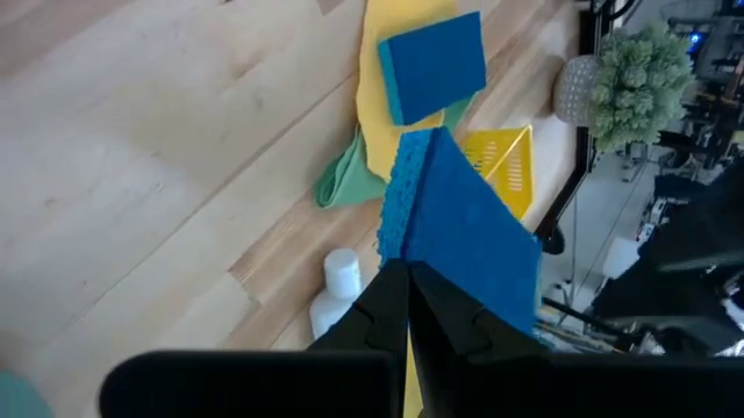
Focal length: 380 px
### Compared with panning left, does panning the camera right carry less or more chance of the green plant blocking the middle of the view?
More

### Which is horizontally closer to the right edge of the image, the small white bottle at x=331, y=303 or the green plant?
The green plant

